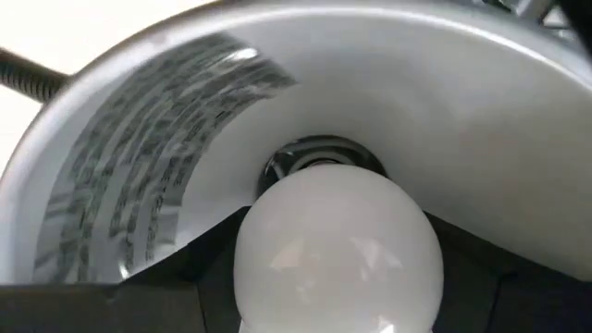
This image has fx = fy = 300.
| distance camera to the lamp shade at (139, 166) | 8.6 cm |
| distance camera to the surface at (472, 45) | 6.3 cm |
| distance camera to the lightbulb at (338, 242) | 6.6 cm |
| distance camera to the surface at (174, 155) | 9.3 cm |
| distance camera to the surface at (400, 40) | 6.6 cm |
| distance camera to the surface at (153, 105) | 7.3 cm |
